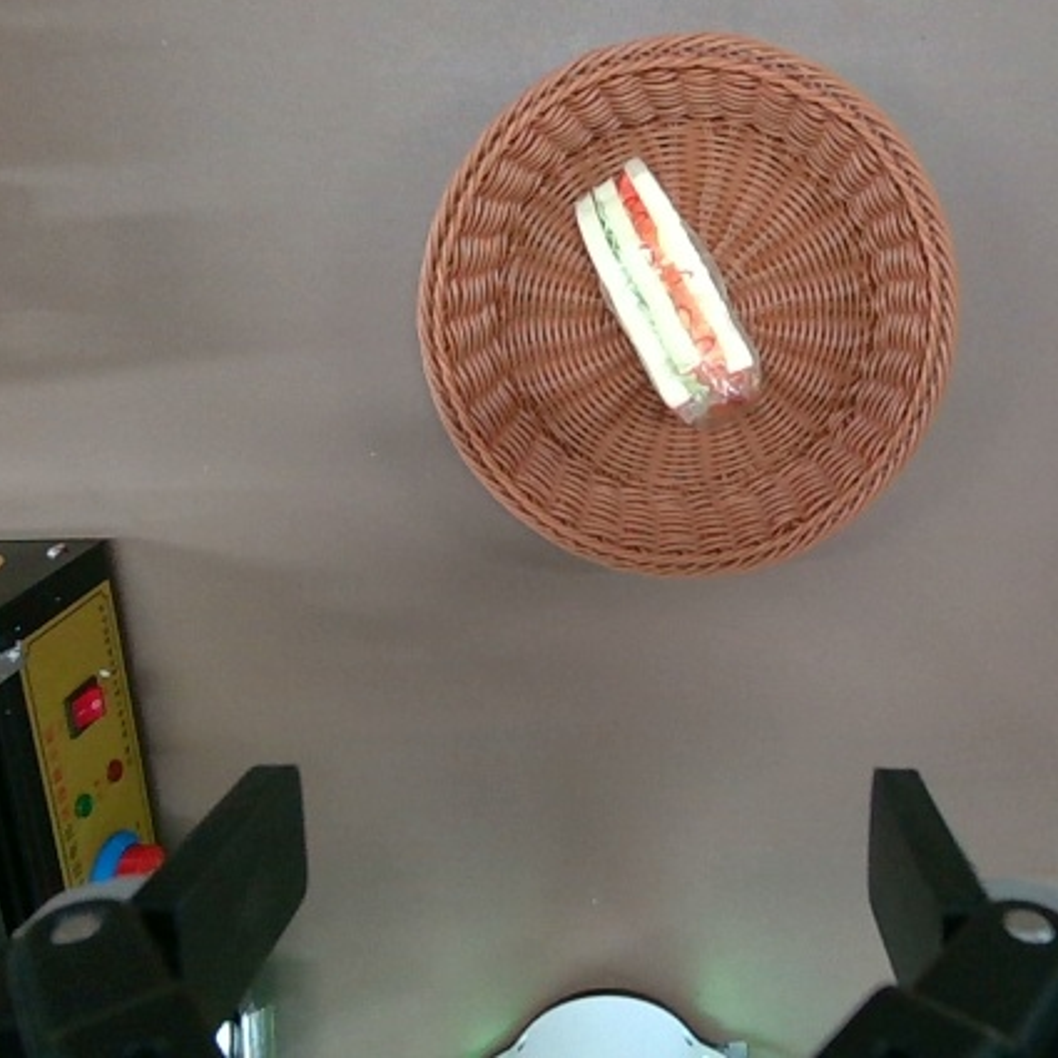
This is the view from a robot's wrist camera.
I need the width of the basket seen at (514,414). (in inches) Number only. (Use "skip" if it's out of view.)
Answer: 11.4
Estimate the camera's range to the sandwich. (in inches) Number only. (Use "skip" if it's out of view.)
Answer: 18.8
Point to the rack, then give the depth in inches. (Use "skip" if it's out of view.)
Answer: skip
